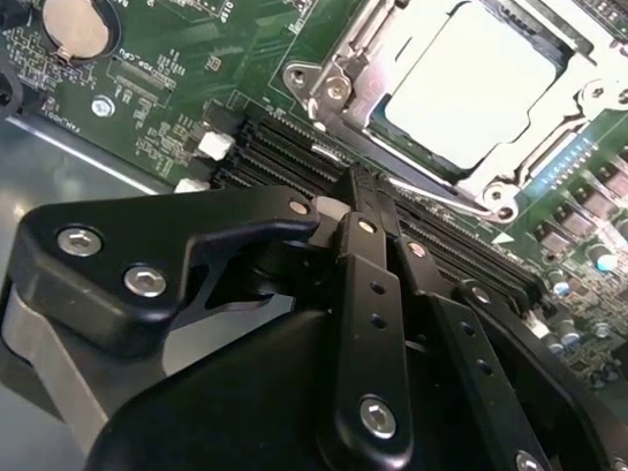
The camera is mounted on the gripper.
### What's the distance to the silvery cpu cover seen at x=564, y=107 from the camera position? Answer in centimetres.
14.3 centimetres

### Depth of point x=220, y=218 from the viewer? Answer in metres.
0.094 metres

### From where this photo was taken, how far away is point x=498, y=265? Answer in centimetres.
18.7 centimetres

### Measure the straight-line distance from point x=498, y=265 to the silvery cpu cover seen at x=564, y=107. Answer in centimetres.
7.0 centimetres

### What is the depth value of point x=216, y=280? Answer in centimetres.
9.7 centimetres

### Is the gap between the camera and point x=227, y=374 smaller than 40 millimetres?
No

